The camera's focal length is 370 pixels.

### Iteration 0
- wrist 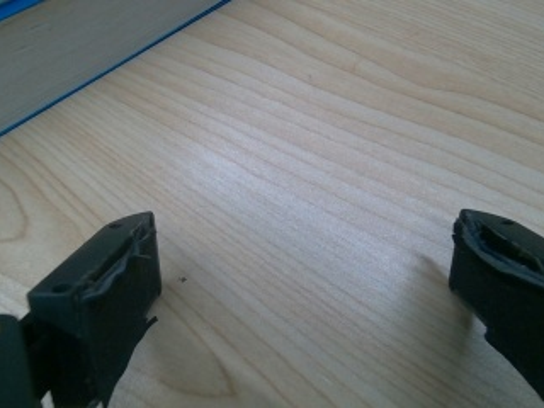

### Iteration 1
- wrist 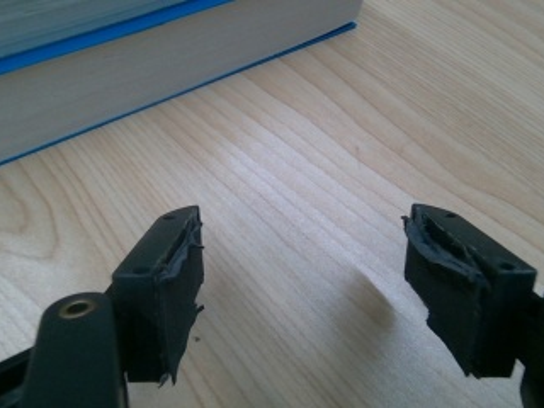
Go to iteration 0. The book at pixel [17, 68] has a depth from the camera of 11.8 cm.
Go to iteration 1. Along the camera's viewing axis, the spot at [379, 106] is 15.4 cm out.

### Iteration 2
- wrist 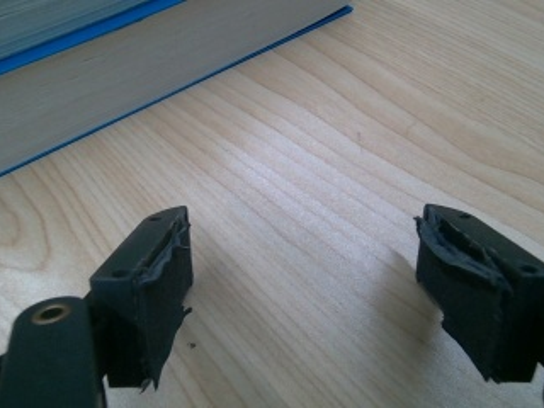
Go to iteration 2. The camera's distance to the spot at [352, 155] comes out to 12.8 cm.
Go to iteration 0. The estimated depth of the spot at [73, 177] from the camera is 11.9 cm.

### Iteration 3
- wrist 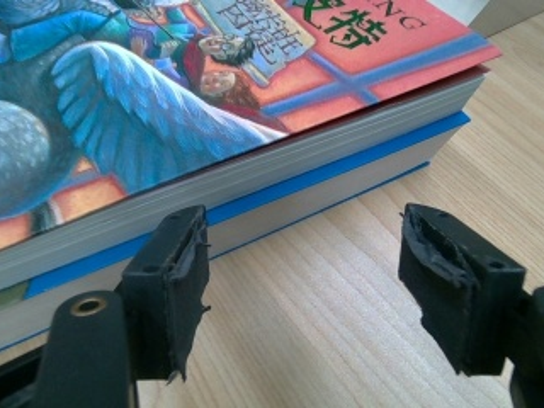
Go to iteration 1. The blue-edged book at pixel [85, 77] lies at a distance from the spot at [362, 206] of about 10.1 cm.
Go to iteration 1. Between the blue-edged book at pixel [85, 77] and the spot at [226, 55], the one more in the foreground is the blue-edged book at pixel [85, 77].
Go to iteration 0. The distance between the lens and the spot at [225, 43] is 15.0 cm.
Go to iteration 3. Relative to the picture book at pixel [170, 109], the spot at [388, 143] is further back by 2.9 cm.
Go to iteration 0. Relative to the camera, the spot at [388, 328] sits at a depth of 9.6 cm.
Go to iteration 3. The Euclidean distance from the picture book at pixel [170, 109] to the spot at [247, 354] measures 8.9 cm.
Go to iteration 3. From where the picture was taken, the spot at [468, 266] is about 7.3 cm away.
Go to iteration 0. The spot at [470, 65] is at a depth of 14.4 cm.
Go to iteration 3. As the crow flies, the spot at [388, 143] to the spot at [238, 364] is 10.1 cm.
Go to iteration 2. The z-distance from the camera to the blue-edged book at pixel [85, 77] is 11.8 cm.
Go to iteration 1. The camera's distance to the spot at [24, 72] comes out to 10.6 cm.
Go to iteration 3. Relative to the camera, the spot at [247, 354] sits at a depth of 13.4 cm.
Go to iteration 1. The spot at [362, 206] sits 13.0 cm from the camera.
